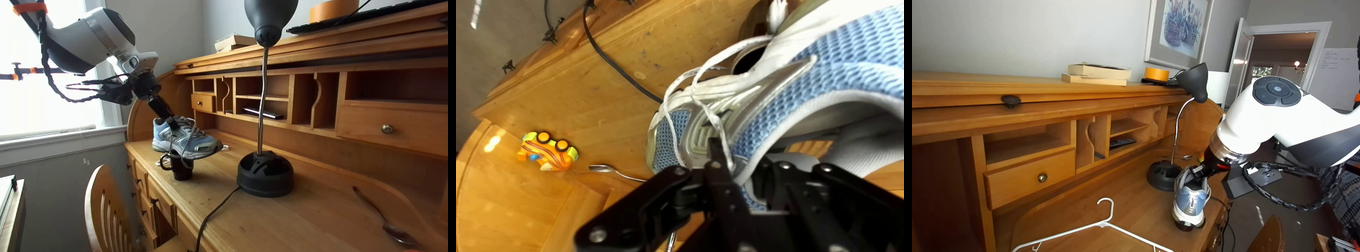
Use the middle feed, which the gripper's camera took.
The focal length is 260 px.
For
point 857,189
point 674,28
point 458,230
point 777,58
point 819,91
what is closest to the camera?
point 857,189

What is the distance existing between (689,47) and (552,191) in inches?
23.56

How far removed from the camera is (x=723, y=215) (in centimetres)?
8.5

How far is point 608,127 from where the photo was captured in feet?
1.680

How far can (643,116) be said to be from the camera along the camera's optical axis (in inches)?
17.93

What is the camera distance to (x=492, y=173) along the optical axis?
60.0 centimetres

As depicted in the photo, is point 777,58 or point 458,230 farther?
point 458,230

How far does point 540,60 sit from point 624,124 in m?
0.196

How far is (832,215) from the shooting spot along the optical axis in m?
0.086

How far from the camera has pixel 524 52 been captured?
4.946 feet

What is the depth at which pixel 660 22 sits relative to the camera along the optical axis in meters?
0.299

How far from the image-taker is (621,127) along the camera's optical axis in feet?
1.642

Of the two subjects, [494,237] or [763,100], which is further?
[494,237]

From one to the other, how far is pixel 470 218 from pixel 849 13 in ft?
2.401

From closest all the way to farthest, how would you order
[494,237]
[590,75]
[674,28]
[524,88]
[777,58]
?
[777,58], [674,28], [590,75], [524,88], [494,237]

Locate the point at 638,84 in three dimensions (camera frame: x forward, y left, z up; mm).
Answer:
(381, 64, 63)

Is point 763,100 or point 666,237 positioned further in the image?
point 763,100

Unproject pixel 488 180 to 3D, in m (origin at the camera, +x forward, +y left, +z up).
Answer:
(0.592, 0.446, -0.123)

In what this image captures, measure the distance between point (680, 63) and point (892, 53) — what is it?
0.250 meters

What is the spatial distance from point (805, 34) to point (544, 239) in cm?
75.4

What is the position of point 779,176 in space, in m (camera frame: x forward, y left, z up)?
(0.117, -0.044, -0.022)

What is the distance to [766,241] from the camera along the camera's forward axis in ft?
0.268

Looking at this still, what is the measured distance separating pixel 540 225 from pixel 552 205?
0.055 meters
